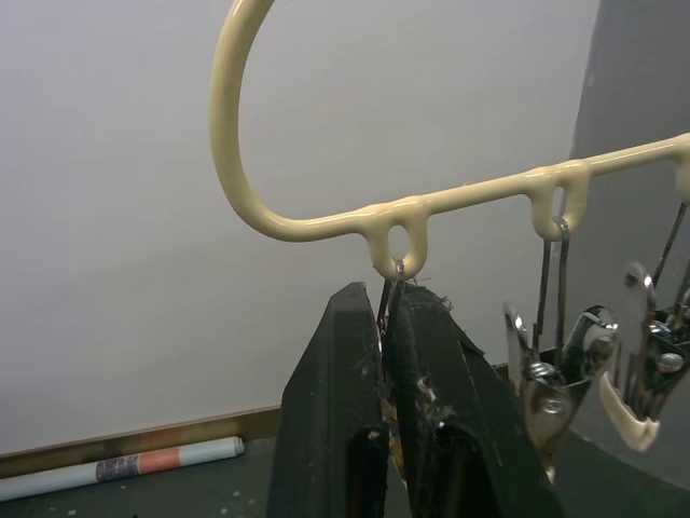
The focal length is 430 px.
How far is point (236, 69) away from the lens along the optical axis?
75 millimetres

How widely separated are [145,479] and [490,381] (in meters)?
1.095

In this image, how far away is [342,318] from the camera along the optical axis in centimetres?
8.0

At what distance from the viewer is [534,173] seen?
108 millimetres

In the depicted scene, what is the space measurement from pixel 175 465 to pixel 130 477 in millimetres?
99

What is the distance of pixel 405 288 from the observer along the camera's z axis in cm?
9.0

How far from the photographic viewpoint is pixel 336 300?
3.41 inches

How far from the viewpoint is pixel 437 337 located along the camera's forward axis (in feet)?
0.241

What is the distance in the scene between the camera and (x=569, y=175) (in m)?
0.111

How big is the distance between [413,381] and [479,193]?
0.192 ft

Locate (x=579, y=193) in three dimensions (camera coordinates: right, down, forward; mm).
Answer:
(64, -18, 112)

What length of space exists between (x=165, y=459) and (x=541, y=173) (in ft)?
3.519

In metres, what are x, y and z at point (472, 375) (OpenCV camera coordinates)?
(0.021, 0.018, 0.068)

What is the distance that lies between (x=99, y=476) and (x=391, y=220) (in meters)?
1.114

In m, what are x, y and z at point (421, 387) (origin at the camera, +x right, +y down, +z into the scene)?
(0.012, 0.019, 0.064)

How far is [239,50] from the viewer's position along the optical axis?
74 millimetres

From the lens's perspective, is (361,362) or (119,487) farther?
(119,487)

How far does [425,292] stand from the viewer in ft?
0.290

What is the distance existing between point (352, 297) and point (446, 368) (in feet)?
0.088

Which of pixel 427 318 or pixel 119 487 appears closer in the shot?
pixel 427 318
